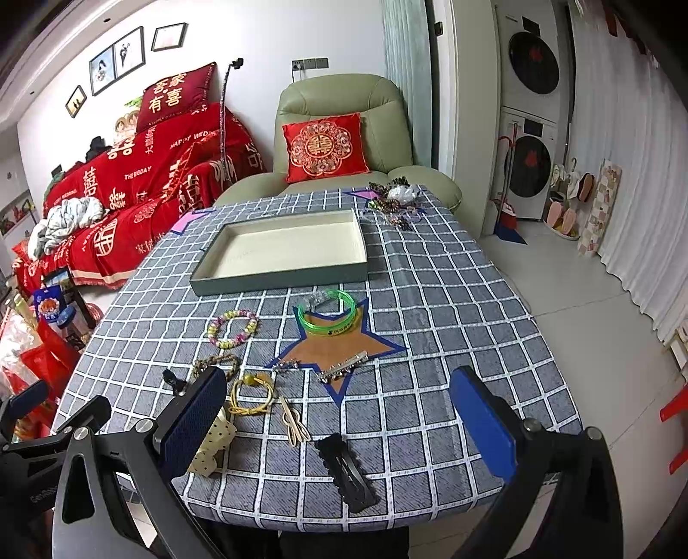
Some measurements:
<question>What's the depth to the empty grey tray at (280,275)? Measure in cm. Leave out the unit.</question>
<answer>38.8</answer>
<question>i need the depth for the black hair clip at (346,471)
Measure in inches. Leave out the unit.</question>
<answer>8.0</answer>
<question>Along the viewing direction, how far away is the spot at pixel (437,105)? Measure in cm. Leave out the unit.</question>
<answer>113.6</answer>
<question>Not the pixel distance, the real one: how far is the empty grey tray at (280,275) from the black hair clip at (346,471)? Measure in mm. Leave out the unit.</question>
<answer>280</answer>
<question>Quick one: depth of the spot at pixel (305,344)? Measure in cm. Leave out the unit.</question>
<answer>32.1</answer>
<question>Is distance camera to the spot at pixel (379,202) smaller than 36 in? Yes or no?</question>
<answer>Yes.</answer>
